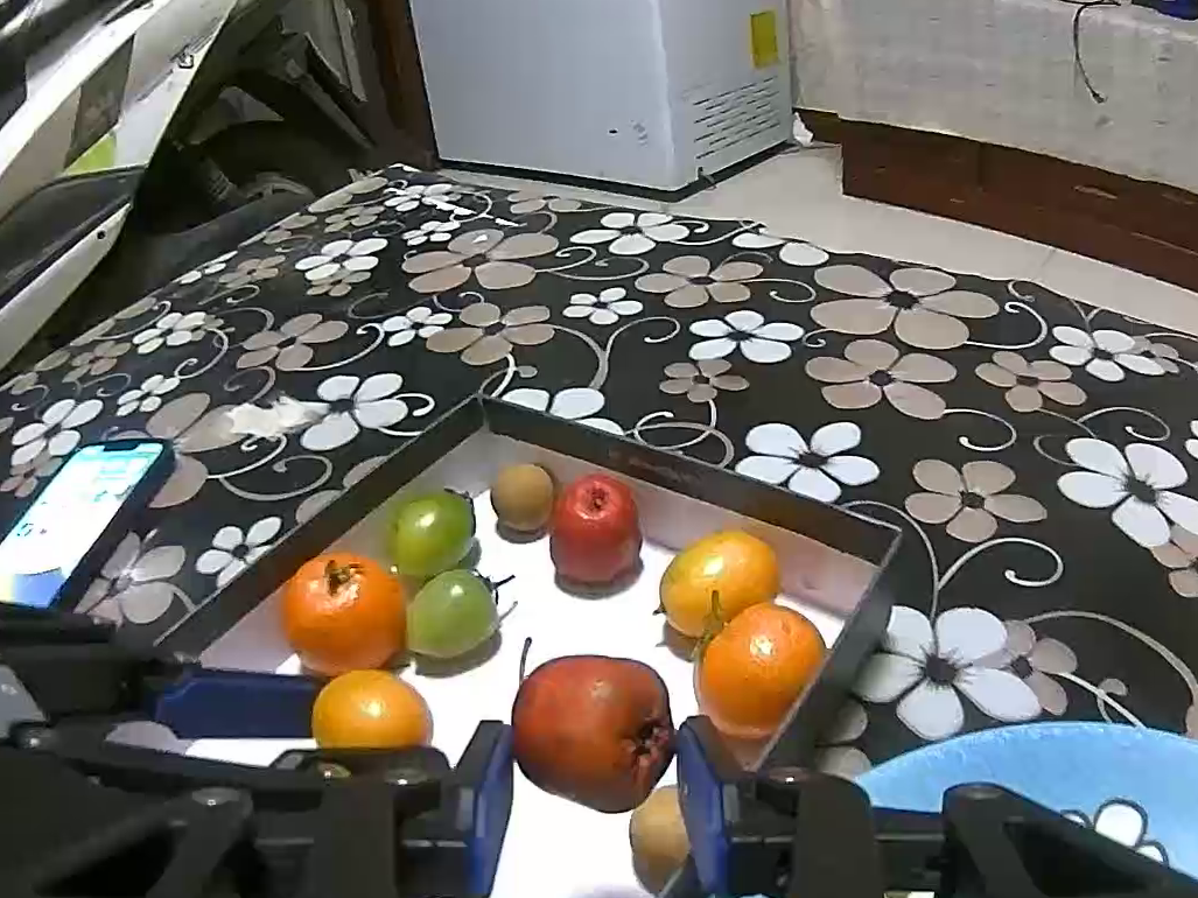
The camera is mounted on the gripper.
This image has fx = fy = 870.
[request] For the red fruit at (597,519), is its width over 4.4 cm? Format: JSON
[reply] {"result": false}
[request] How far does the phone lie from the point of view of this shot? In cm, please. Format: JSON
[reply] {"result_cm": 35.9}
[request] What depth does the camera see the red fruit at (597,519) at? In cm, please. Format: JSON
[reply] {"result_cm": 28.6}
